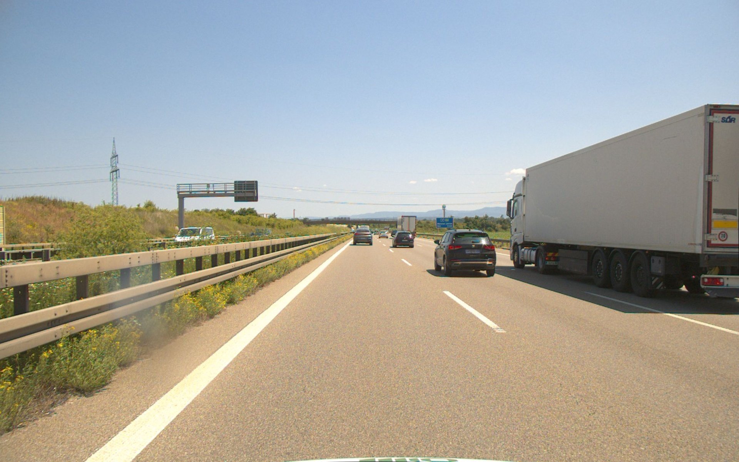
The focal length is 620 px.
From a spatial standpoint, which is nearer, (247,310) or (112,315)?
(112,315)

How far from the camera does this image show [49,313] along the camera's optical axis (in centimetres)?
600

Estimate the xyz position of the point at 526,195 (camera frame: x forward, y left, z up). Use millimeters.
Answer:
(26188, -6357, 1280)

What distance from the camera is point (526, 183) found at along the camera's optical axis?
2625cm

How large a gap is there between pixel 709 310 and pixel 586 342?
560 centimetres

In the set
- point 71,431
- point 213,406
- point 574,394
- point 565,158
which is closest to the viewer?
point 71,431

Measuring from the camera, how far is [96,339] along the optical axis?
6588 millimetres

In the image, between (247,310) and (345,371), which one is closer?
(345,371)

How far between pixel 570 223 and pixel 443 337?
40.9 feet

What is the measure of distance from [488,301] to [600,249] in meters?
7.13

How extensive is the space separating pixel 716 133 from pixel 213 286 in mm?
10217

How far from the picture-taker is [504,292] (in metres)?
16.6

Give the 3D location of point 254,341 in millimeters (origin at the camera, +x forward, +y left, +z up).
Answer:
(8791, 1710, -1534)

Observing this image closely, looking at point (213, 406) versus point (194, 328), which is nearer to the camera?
point (213, 406)

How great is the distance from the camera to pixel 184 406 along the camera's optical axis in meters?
5.48

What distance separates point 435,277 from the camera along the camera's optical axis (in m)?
21.8

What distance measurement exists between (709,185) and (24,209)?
6758 cm

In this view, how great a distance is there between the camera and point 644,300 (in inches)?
587

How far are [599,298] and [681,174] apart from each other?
11.1 ft

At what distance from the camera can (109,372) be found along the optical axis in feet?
19.4

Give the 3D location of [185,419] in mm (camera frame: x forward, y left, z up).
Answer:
(5119, 1568, -1507)

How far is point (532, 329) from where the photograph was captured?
1013cm

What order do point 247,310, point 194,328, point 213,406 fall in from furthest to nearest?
point 247,310
point 194,328
point 213,406
